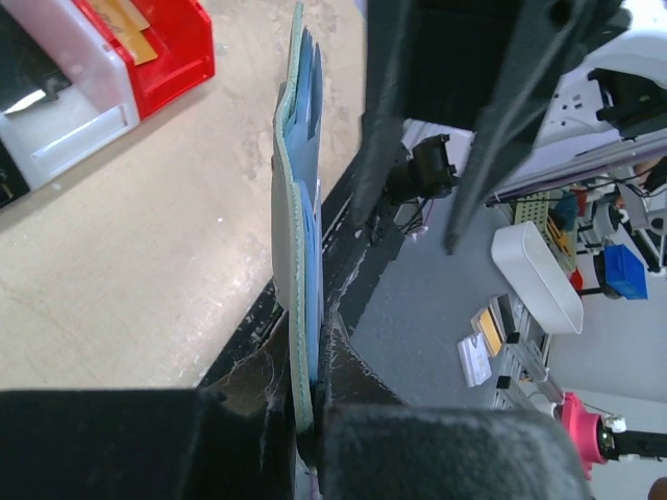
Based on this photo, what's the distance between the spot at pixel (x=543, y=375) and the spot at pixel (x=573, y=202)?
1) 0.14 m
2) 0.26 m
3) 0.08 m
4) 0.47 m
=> 4
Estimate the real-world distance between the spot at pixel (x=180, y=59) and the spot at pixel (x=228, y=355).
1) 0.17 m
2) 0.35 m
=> 2
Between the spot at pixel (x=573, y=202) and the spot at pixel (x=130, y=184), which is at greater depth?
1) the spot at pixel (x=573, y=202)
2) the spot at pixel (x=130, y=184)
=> 1
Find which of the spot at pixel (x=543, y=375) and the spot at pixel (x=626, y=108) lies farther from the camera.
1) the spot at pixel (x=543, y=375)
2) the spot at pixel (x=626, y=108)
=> 1
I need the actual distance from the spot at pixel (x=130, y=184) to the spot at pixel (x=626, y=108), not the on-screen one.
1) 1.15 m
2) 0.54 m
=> 2
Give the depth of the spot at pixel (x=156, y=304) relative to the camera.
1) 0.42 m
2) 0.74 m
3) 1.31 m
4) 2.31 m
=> 1
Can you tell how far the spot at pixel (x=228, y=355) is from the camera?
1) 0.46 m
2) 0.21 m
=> 1
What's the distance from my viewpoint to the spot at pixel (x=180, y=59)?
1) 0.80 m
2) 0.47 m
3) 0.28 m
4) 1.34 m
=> 2
